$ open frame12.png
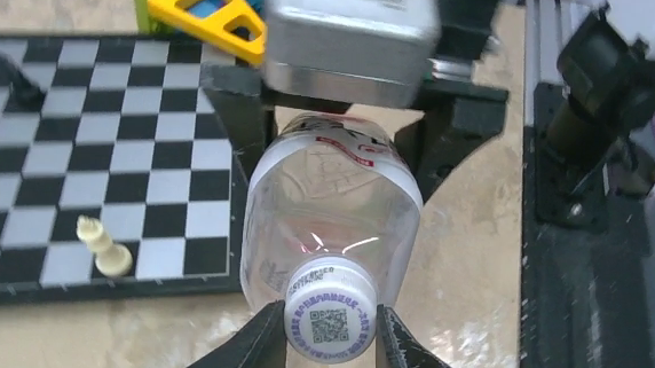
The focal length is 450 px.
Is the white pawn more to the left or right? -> left
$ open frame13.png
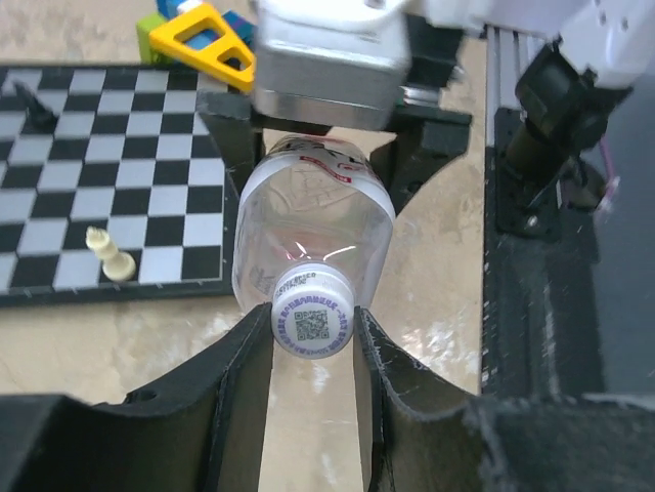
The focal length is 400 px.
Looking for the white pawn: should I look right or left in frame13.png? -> left
